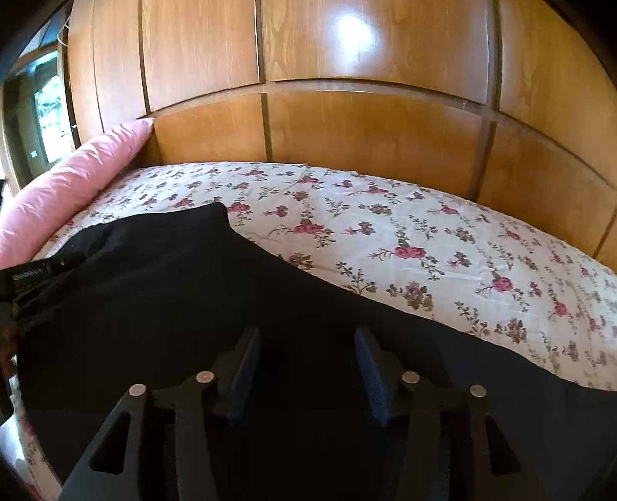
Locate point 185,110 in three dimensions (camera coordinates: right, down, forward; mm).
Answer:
(-280, -363, 403)

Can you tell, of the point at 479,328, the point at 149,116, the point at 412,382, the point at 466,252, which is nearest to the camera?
the point at 412,382

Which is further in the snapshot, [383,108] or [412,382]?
[383,108]

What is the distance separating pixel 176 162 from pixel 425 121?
0.583m

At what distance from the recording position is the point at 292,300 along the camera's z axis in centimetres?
12.9

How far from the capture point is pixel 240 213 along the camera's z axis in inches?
9.87

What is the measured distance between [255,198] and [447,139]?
296 millimetres

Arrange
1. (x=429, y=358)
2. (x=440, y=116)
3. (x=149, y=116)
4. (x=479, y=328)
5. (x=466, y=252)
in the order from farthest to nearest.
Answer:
1. (x=149, y=116)
2. (x=440, y=116)
3. (x=466, y=252)
4. (x=479, y=328)
5. (x=429, y=358)

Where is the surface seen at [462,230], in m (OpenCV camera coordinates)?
(0.173, -0.042, 0.222)

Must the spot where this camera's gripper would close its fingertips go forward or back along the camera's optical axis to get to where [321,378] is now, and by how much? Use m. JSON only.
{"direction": "back", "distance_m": 0.033}

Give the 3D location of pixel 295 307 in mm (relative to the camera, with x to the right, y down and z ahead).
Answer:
(-6, 21, 126)

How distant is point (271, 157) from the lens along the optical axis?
0.417 metres

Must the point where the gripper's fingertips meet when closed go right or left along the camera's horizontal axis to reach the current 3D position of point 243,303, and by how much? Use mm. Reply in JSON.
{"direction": "left", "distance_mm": 37}

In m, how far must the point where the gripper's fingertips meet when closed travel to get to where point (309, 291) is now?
0.024

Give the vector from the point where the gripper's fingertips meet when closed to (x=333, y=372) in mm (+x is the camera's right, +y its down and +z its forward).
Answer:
(11, 10, -31)

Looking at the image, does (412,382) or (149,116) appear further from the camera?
(149,116)

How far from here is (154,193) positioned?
342mm

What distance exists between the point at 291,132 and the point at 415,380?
1.365 ft

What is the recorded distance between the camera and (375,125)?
0.309 meters

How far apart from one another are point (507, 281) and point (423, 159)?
0.235 meters

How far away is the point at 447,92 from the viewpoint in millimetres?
225

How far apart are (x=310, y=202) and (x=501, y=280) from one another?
22.0 centimetres

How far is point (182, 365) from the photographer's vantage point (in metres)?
0.098

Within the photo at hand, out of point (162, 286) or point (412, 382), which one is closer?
point (412, 382)

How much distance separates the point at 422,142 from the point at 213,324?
36.4 centimetres

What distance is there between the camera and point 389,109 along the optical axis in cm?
28.3

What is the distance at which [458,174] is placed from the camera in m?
0.299
